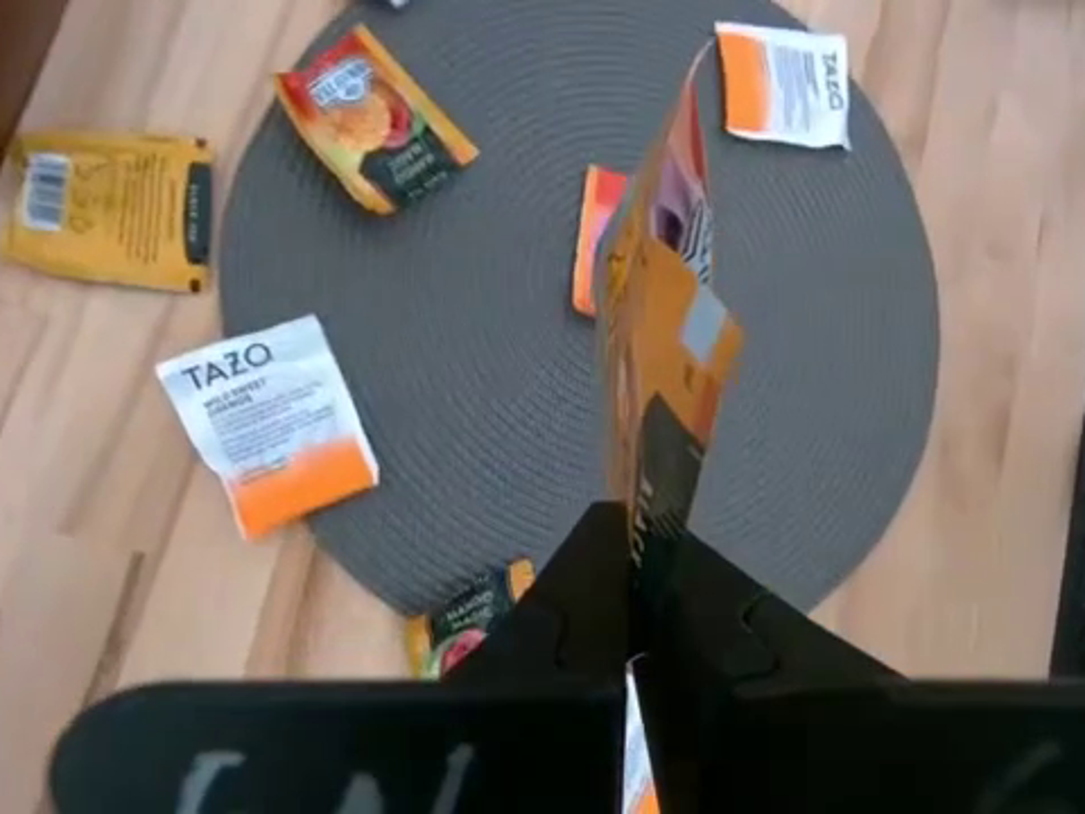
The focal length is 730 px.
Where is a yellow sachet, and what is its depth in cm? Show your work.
Position in the image: (109, 224)
Edges: (101, 281), (114, 135)
Span in the image = sqrt((114 - 101)^2 + (281 - 135)^2) = 147 px
Actual span: about 6.1 cm
Distance from the camera = focal length * actual span / span in the image = 730 * 6.1 / 147 = 30.3 cm
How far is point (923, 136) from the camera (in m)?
0.43
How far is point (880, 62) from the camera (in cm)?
42.2
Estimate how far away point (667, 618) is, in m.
0.07
